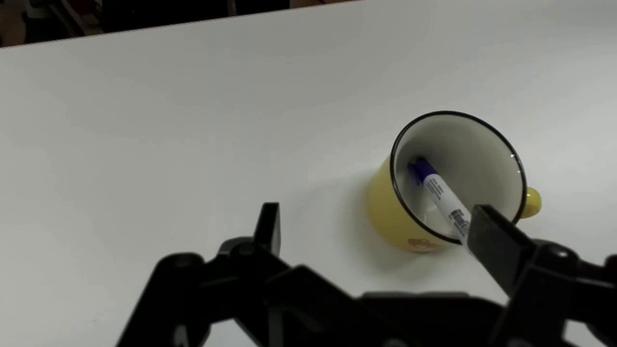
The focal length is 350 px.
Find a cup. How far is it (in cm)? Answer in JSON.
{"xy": [468, 151], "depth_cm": 27.8}
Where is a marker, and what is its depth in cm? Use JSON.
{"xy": [457, 216], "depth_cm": 22.8}
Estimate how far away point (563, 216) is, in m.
0.335
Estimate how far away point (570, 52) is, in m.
0.401
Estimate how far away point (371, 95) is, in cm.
35.5
